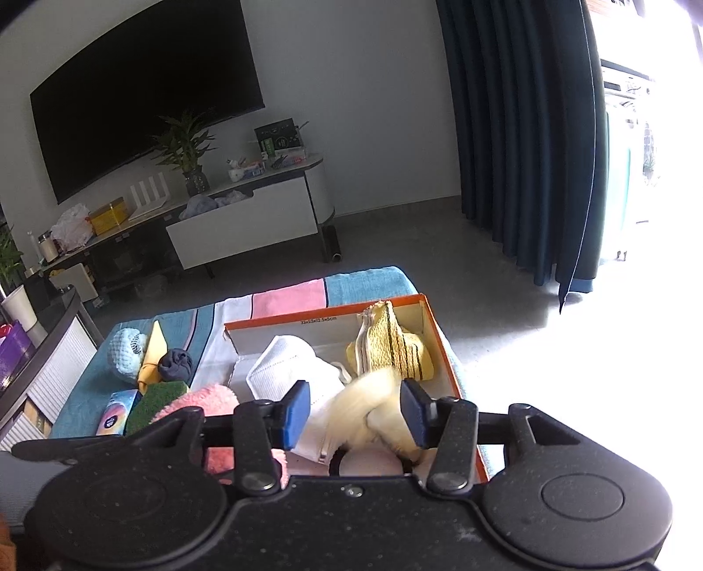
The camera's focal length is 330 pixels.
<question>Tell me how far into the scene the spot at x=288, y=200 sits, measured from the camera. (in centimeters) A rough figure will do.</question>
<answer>114</answer>
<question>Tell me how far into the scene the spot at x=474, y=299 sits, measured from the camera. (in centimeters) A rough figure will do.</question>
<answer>102</answer>
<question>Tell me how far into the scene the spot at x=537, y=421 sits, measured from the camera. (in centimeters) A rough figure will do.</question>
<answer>8</answer>
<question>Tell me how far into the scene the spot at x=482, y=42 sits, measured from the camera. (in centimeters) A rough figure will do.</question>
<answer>81</answer>
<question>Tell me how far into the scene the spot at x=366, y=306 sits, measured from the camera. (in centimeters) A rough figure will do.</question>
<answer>34</answer>
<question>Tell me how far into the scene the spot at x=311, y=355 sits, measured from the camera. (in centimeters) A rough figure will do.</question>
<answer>29</answer>
